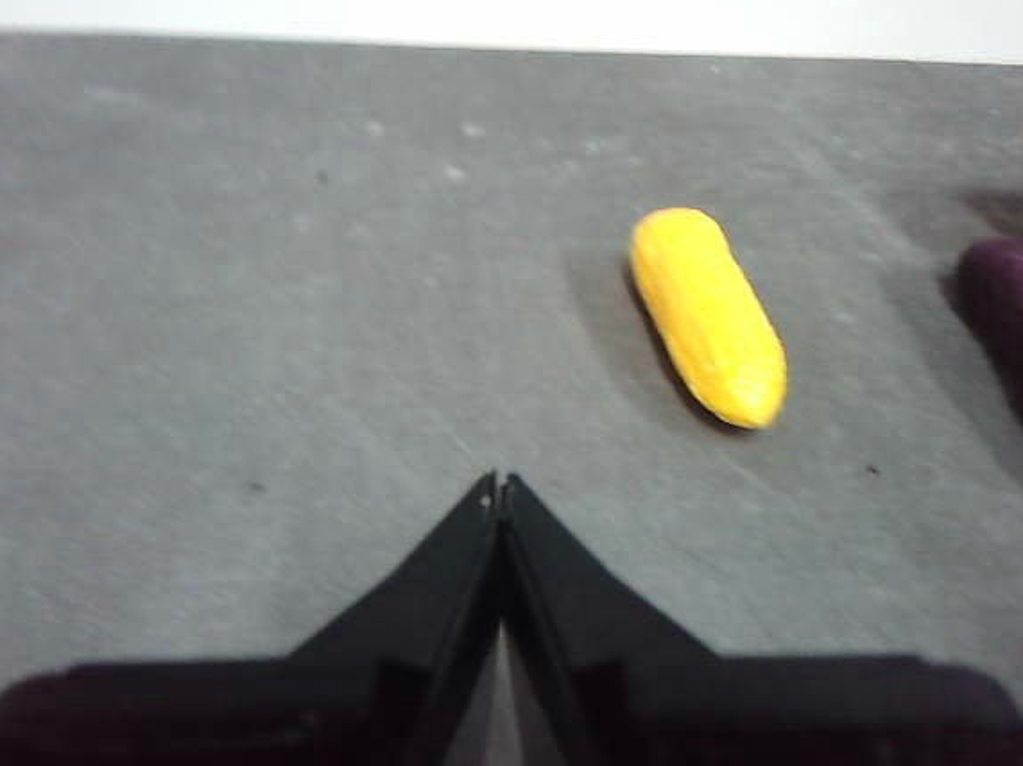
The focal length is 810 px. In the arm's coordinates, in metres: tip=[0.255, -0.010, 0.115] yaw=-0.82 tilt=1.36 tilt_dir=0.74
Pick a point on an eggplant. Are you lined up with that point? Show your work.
Eggplant: pixel (1022, 315)
Going straight down, the gripper lands: below the picture
Offset right in the picture ≈ 0.225 m
Offset up in the picture ≈ 0.197 m
Picture right, in the arm's axes = (cos(yaw), sin(yaw)) = (cos(-0.82), sin(-0.82)) = (0.682, -0.731)
Picture up, in the arm's axes = (-sin(yaw), cos(yaw)) = (0.731, 0.682)
Move = offset right × picture right + offset up × picture up = 0.225 × (0.682, -0.731) + 0.197 × (0.731, 0.682) = (0.297, -0.030) m
Goal = tip + move = (0.255, -0.010) + (0.297, -0.030) = (0.552, -0.040) m
Distance to move = √(0.297² + (-0.030)²) = 0.299 m
Lined up (within 0.02 m)? 0.299 ≥ 0.02, so no
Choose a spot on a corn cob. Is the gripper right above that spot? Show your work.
Corn cob: pixel (710, 315)
Going straight down, the gripper lands: below the picture
Offset right in the picture ≈ 0.086 m
Offset up in the picture ≈ 0.173 m
Picture right, in the arm's axes = (cos(yaw), sin(yaw)) = (cos(-0.82), sin(-0.82)) = (0.682, -0.731)
Picture up, in the arm's axes = (-sin(yaw), cos(yaw)) = (0.731, 0.682)
Move = offset right × picture right + offset up × picture up = 0.086 × (0.682, -0.731) + 0.173 × (0.731, 0.682) = (0.185, 0.055) m
Goal = tip + move = (0.255, -0.010) + (0.185, 0.055) = (0.440, 0.045) m
Distance to move = √(0.185² + 0.055²) = 0.193 m
Lined up (within 0.02 m)? 0.193 ≥ 0.02, so no
